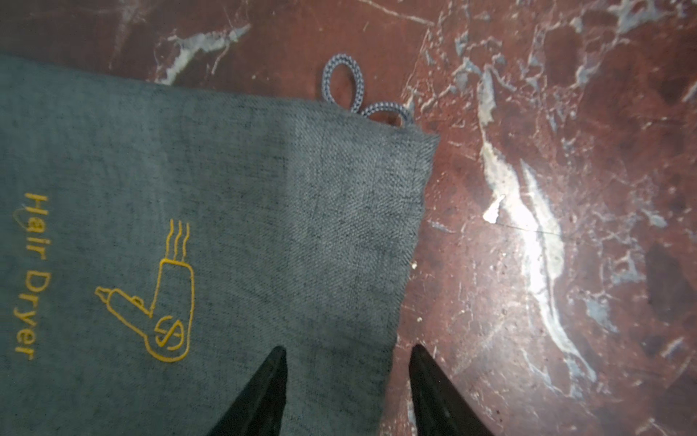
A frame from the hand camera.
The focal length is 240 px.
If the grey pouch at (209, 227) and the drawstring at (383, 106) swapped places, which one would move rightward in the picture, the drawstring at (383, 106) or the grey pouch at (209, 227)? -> the grey pouch
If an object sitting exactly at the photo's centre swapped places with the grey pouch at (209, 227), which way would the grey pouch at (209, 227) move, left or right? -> right
